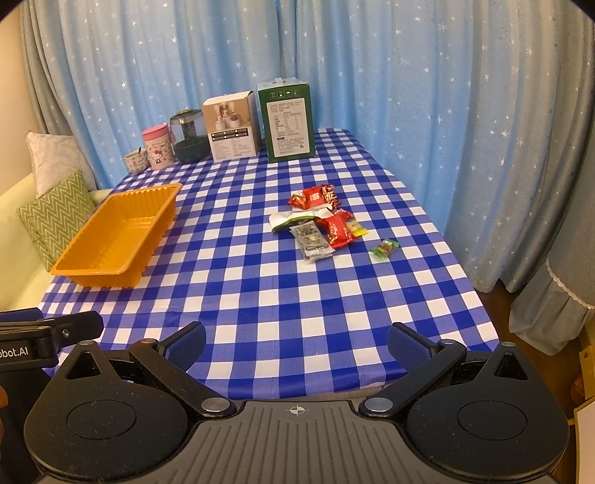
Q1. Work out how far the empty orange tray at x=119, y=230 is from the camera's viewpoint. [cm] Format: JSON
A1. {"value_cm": 56.1}

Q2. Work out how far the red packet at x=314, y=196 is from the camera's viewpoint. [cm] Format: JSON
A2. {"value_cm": 52.0}

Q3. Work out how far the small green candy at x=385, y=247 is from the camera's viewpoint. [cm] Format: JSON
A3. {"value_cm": 41.4}

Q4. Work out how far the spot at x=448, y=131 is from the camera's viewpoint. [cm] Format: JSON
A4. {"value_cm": 88.3}

